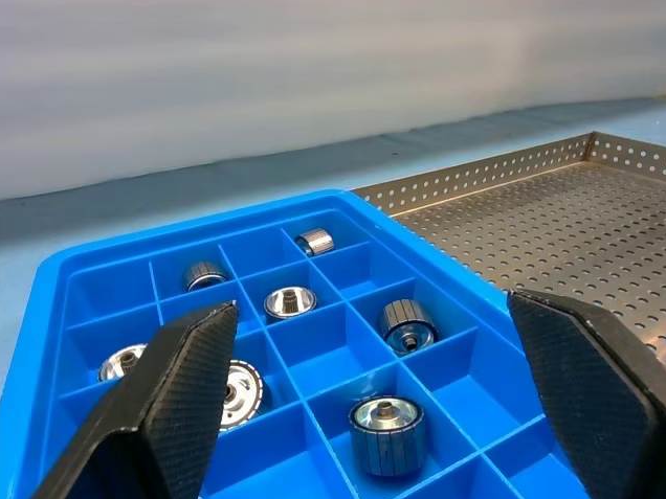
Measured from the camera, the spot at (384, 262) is 29 centimetres away.
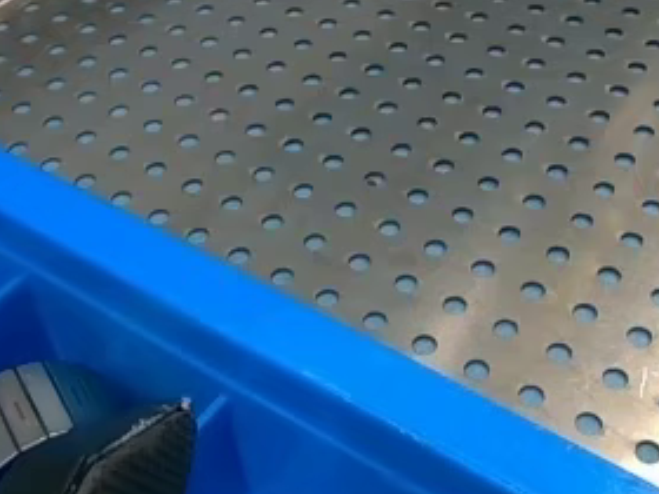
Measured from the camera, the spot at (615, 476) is 13 centimetres away.
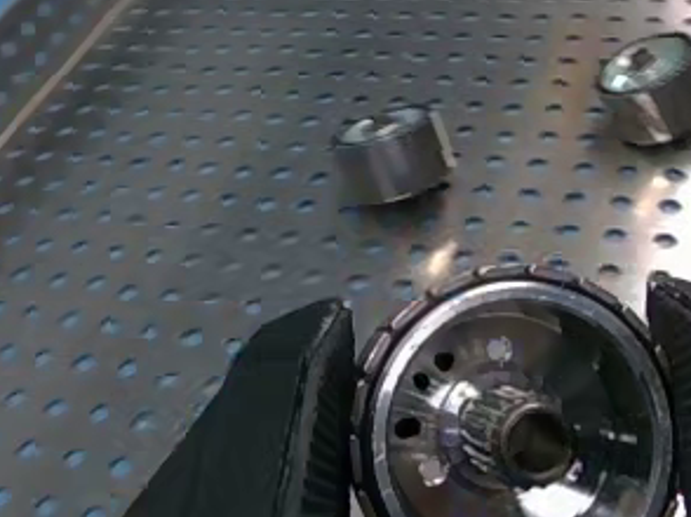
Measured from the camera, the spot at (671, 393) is 9 centimetres away.
